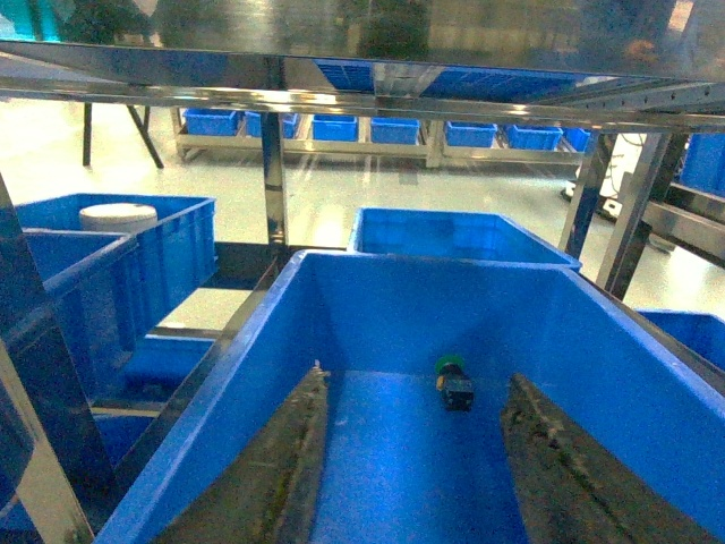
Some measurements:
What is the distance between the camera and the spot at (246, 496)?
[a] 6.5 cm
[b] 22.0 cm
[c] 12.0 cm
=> [a] 6.5 cm
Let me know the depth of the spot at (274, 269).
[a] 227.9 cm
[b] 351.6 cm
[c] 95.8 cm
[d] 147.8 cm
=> [c] 95.8 cm
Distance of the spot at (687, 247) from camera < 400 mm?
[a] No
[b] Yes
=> [a] No
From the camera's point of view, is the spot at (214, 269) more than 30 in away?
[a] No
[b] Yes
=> [b] Yes
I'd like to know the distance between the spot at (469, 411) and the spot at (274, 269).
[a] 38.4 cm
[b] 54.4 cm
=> [b] 54.4 cm
